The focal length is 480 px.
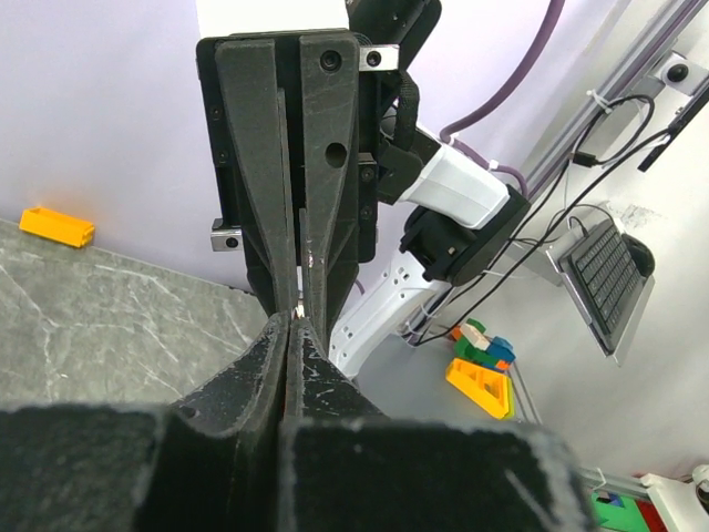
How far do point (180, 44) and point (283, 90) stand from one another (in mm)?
572

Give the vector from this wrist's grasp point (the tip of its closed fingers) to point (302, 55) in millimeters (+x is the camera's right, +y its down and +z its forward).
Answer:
(1, -93, 21)

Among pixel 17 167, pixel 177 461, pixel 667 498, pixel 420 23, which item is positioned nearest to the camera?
pixel 177 461

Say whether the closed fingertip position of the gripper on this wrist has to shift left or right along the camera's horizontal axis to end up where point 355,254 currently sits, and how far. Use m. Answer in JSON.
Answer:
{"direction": "right", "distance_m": 0.020}

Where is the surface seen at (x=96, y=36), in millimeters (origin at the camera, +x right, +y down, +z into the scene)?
(-354, -317, 625)

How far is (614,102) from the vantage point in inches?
27.99

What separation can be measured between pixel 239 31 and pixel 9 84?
2.238 feet

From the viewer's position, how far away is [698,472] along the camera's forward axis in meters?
1.01

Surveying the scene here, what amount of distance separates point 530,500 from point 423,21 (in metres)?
0.29

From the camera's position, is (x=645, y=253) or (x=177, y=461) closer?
(x=177, y=461)

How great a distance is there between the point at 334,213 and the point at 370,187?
0.05m

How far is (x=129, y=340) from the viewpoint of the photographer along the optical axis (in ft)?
2.28

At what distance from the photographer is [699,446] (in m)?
1.66

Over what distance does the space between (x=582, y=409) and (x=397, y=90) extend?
4.893 feet

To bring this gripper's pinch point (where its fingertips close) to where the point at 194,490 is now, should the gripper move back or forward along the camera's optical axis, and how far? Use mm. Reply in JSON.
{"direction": "back", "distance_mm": 104}

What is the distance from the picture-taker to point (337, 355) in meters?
0.61

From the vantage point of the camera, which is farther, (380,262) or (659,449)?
(659,449)

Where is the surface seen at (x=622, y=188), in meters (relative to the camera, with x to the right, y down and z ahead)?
(0.559, -0.162, 1.055)

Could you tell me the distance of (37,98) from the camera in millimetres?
667

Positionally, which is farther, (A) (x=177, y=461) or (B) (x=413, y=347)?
(B) (x=413, y=347)

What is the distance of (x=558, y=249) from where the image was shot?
0.74 m

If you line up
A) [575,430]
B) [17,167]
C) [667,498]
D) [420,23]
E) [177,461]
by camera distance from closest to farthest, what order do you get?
[177,461], [420,23], [17,167], [667,498], [575,430]

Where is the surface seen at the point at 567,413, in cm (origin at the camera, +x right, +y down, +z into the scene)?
(65.0, 45.4, 152.1)

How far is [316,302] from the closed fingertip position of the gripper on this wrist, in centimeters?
1.6

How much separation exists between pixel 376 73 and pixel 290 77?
4.1 centimetres

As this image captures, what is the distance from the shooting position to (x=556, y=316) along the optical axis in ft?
4.13

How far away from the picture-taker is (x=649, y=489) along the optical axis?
3.184 ft
